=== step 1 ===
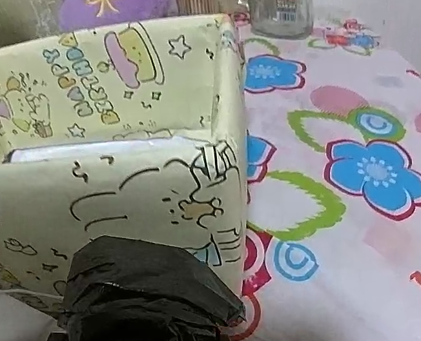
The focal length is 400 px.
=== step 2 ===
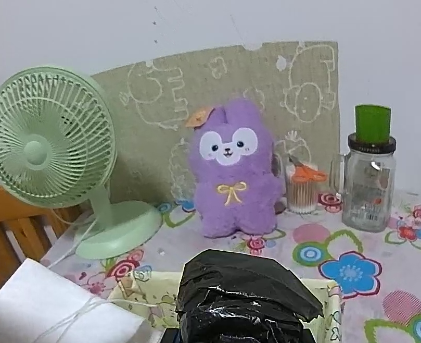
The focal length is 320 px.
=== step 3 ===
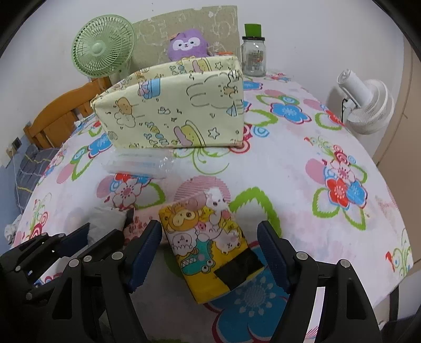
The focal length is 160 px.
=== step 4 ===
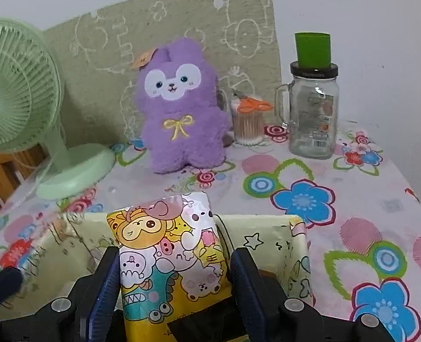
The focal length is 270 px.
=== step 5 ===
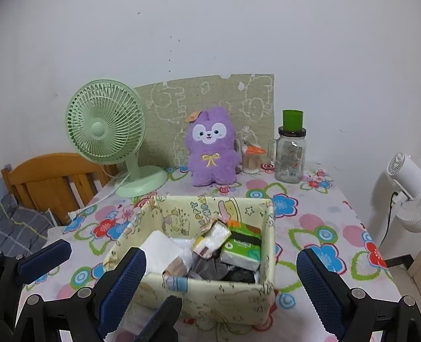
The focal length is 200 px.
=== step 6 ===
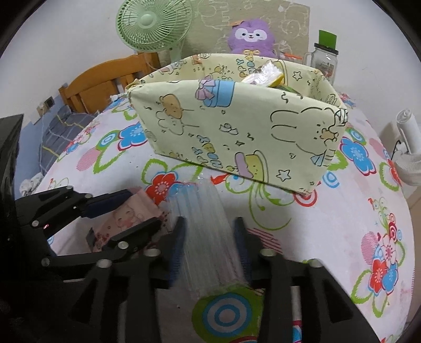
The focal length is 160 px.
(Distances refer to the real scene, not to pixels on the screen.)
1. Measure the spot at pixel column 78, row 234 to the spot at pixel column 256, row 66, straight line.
Around 32 centimetres
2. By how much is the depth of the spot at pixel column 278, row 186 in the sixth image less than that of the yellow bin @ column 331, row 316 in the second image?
5 centimetres
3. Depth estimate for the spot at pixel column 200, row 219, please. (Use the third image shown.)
Around 11 centimetres
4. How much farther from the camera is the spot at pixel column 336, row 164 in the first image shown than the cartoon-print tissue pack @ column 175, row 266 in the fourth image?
16 centimetres
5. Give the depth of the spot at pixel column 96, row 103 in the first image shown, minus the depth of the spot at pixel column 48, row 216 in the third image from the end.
-9 centimetres
